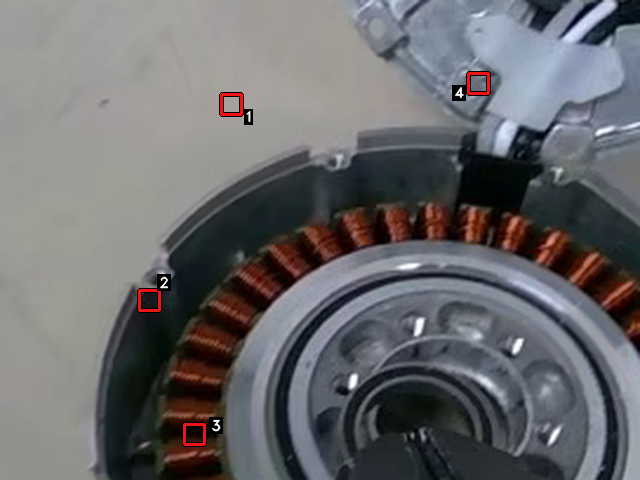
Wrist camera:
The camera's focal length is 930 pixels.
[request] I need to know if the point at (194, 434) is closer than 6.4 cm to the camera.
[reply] No
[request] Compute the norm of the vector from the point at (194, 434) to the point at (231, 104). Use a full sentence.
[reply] The straight-line distance between the point at (194, 434) and the point at (231, 104) is 8.4 cm.
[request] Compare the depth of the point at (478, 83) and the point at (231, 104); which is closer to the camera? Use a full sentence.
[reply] Weighing the point at (478, 83) against the point at (231, 104) for camera distance, the nearer is the point at (478, 83).
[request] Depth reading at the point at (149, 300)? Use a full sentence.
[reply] The z-distance from the camera to the point at (149, 300) is 13.1 cm.
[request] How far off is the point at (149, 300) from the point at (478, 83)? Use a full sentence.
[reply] The real-world distance between the point at (478, 83) and the point at (149, 300) is approximately 6.1 cm.
